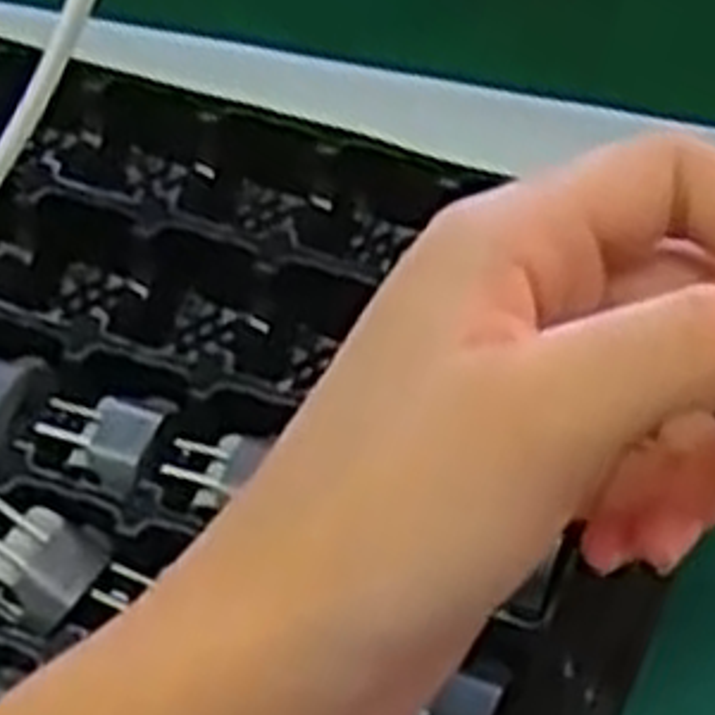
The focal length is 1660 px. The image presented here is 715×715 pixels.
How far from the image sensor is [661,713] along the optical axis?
1.175ft

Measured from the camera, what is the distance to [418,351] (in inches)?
10.93

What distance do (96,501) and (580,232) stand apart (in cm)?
14.6

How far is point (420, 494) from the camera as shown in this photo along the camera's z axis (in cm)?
26.1

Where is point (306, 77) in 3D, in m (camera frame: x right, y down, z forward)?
(-0.013, -0.074, 0.460)

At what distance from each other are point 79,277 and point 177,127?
46 mm

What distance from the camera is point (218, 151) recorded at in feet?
1.449

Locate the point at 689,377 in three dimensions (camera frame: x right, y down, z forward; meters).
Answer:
(0.053, 0.003, 0.262)

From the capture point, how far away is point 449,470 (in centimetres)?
26.2

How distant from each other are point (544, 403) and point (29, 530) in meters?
0.164

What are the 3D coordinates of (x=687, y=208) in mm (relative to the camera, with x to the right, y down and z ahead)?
(60, -27, 305)

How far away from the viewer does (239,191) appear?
1.476 ft

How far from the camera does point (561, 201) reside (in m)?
0.293

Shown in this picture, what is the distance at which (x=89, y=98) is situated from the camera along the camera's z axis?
1.469 feet

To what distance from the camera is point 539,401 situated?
0.858ft
